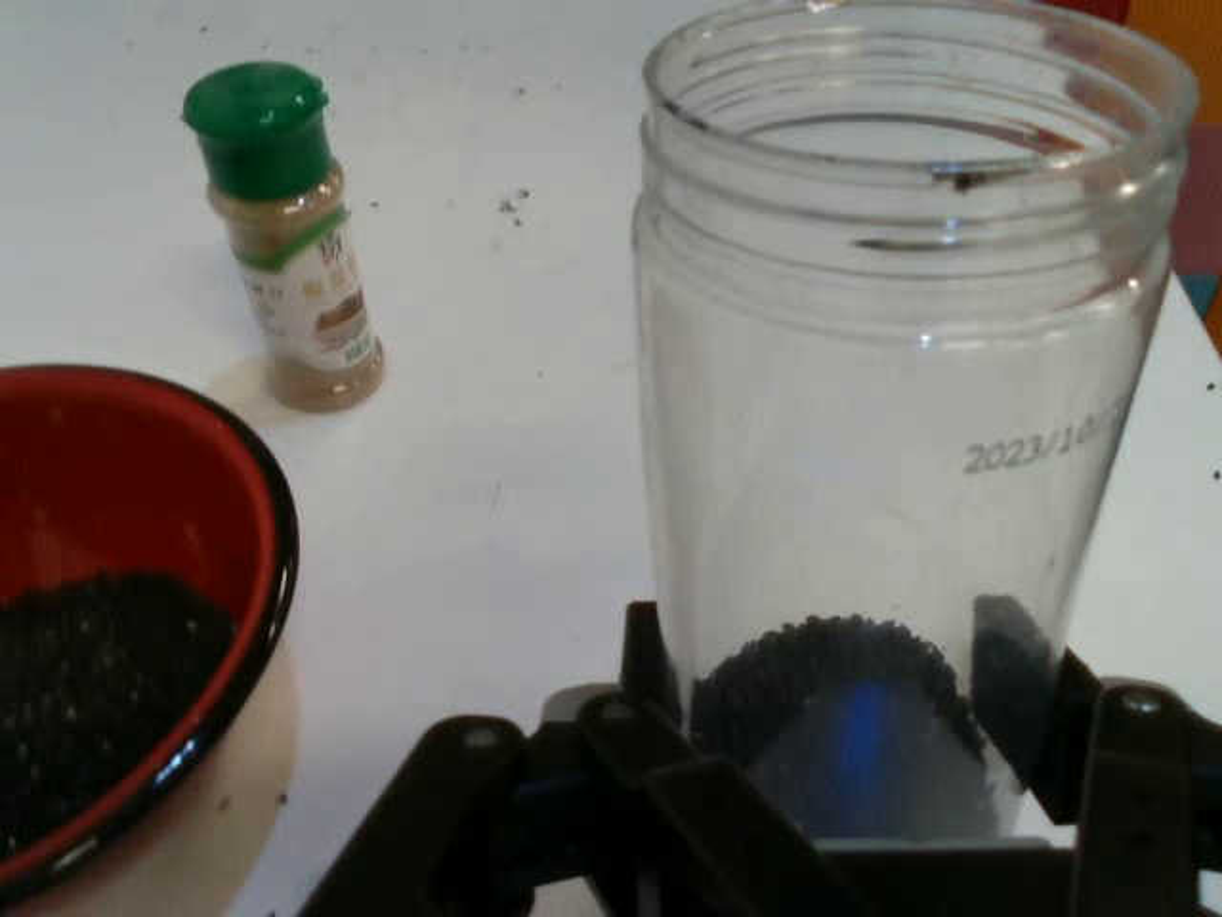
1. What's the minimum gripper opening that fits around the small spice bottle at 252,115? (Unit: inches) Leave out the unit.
1.3
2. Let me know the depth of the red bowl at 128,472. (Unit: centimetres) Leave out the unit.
30.4
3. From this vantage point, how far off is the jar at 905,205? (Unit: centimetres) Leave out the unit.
10.6
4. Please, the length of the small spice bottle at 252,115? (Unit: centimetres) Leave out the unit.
10.6
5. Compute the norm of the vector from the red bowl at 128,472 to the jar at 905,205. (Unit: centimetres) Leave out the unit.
25.1
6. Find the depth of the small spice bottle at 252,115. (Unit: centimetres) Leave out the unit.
30.5
